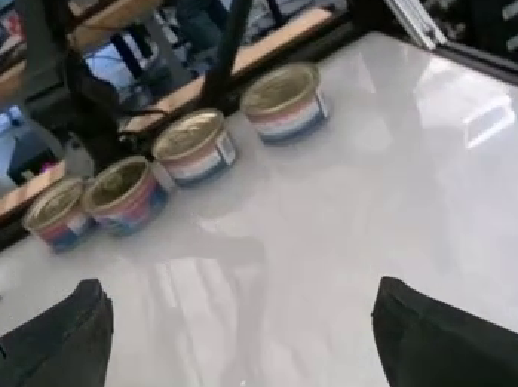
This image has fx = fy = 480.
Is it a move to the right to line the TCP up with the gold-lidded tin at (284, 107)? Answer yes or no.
Yes

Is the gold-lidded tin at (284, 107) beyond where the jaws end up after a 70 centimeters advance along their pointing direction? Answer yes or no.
No

